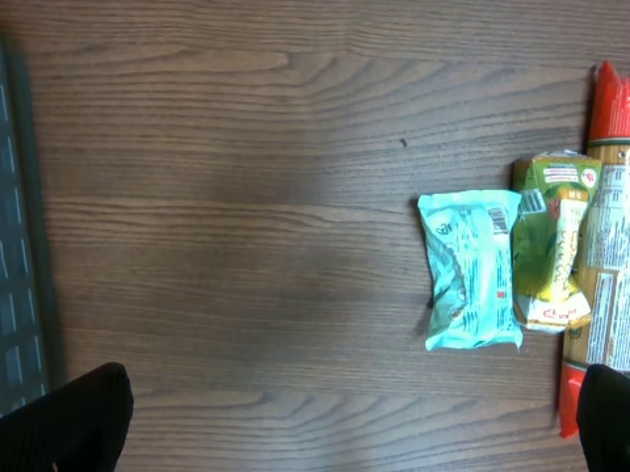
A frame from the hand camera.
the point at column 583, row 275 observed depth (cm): 32.2
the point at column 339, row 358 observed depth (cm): 36.5
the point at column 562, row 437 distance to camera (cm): 35.3
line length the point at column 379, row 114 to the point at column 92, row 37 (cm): 24.1
